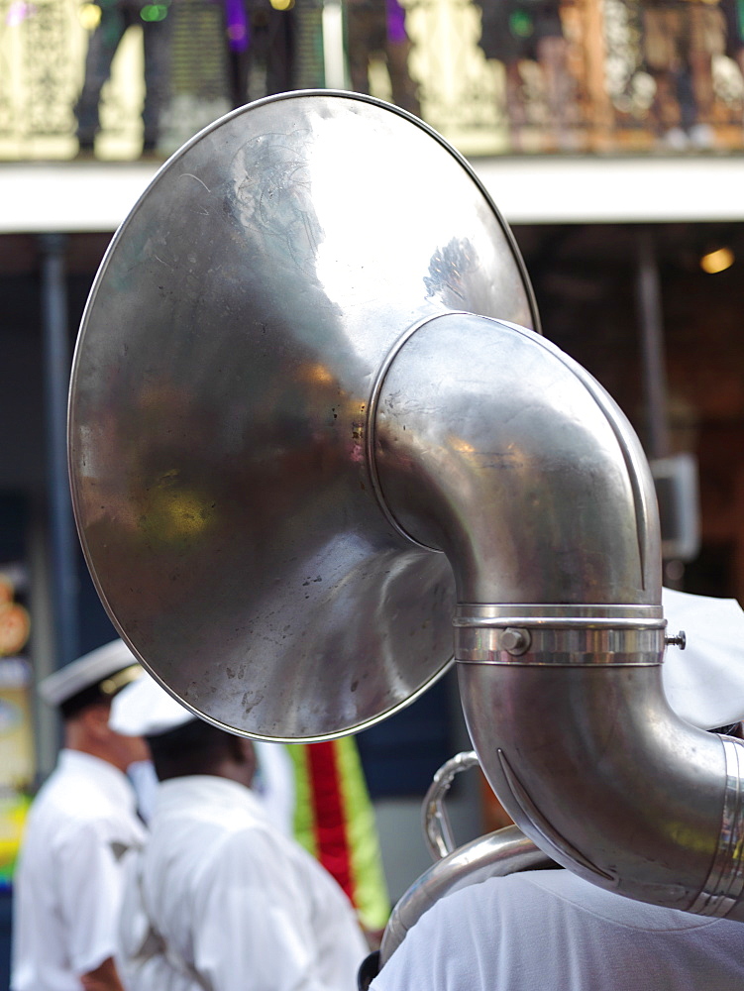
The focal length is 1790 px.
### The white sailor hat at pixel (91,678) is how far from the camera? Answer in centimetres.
From where the picture was taken, the white sailor hat at pixel (91,678) is about 471.7 centimetres away.

